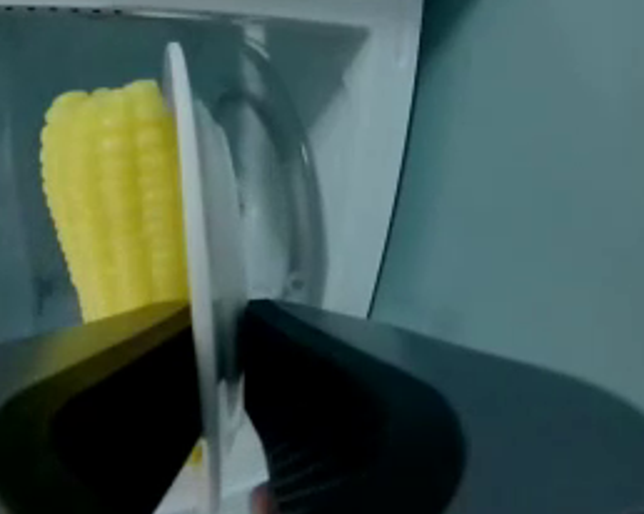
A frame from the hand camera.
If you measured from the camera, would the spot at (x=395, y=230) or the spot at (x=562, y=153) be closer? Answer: The spot at (x=562, y=153).
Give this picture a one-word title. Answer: Corn
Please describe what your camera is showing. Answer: Two dark gripper jaws are closed around the edge of a thin white plate-like object, with a yellow ear of corn to its left and a pale container with a curved rim behind it.
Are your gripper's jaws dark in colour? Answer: Yes, they're dark.
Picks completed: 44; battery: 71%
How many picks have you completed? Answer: 44 picks
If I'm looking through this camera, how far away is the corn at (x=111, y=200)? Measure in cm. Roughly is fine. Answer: That's 9 cm.
